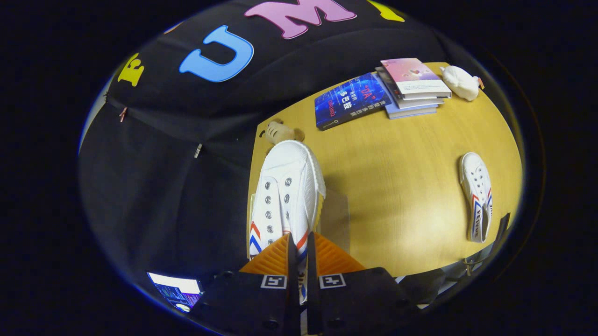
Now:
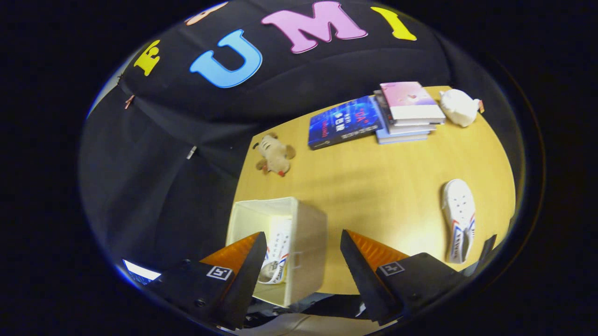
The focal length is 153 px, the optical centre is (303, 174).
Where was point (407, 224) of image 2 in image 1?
[428, 199]
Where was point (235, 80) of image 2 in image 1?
[229, 72]
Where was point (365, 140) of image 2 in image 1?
[375, 116]
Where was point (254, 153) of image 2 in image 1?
[262, 141]
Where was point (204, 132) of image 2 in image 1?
[207, 129]
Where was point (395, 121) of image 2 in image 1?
[403, 96]
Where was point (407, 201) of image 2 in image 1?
[425, 176]
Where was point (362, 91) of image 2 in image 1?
[363, 69]
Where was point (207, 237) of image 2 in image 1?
[227, 234]
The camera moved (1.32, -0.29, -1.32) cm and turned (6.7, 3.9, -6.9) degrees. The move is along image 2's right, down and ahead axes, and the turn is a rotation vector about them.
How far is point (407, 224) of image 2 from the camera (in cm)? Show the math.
Match in image 1: (428, 199)
Lens distortion: too large to triangulate
Depth ≈ 28.0 cm
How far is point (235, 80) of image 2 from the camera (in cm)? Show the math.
Match in image 1: (229, 72)
Lens distortion: too large to triangulate
Depth ≈ 53.7 cm
